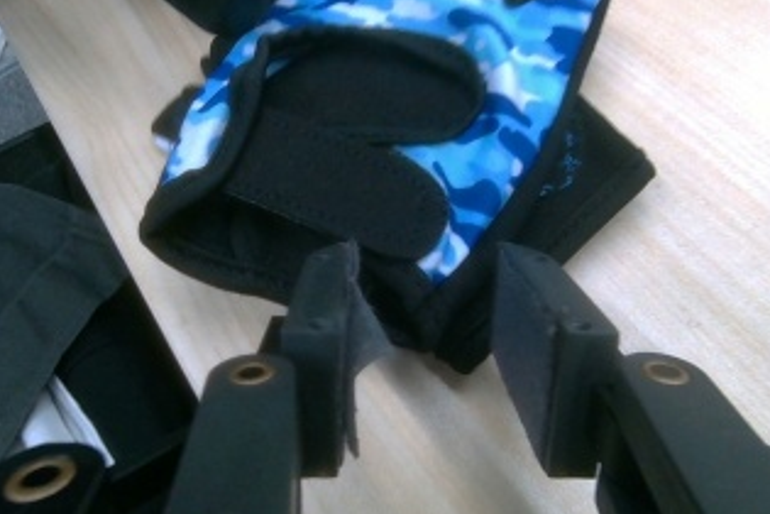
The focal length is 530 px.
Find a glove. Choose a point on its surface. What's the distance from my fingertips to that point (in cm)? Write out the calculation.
Where the fingertips would meet: pixel (417, 280), depth ≈ 11.2 cm
Glove: pixel (377, 121), depth ≈ 12.5 cm
Ahead = object depth − fingertip depth = 12.5 − 11.2 = 1.3 cm
Right of the fingertips ≈ -0.8 cm
Down from the fingertips ≈ -3.7 cm
Straight-line distance = √(ahead² + right² + down²) = √(1.3² + (-0.8)² + (-3.7)²) = 4.0 cm
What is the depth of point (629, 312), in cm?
12.0
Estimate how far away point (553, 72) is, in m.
0.125
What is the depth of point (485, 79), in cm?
12.4
